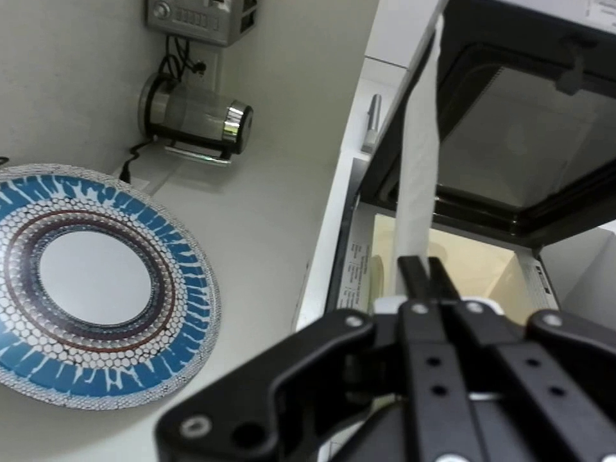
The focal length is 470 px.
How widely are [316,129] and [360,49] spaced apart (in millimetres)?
265

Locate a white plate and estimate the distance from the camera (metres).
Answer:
[419,154], 0.169 metres

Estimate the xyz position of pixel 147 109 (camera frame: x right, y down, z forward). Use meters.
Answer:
(-0.384, -0.292, 1.148)

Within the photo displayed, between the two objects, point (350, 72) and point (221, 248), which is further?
point (350, 72)

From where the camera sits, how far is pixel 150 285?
80.1cm

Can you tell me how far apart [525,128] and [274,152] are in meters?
1.068

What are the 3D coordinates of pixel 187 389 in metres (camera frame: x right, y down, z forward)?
(-0.183, 0.243, 0.728)

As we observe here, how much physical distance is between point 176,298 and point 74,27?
0.489 meters

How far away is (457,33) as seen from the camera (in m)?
0.282

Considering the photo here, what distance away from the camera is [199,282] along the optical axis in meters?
0.870

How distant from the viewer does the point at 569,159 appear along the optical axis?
44.1cm

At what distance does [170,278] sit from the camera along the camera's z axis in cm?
83.5

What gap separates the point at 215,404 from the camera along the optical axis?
3.58 inches

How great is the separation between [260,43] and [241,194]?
0.434 meters

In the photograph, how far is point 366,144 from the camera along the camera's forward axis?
26.17 inches

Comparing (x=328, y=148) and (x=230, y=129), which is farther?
(x=328, y=148)

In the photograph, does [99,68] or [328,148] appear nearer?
[99,68]

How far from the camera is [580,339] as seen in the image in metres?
0.108
